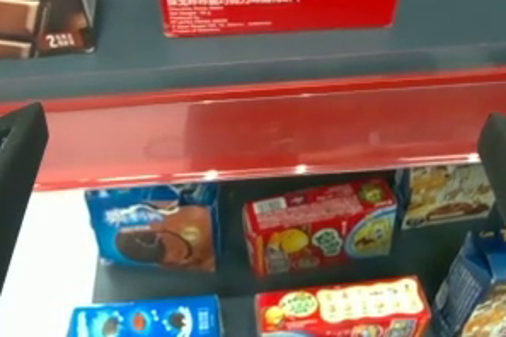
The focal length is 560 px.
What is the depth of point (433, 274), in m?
0.54
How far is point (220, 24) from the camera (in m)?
0.20
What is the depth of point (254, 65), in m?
0.20
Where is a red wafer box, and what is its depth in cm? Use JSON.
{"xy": [360, 320], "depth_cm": 43.8}
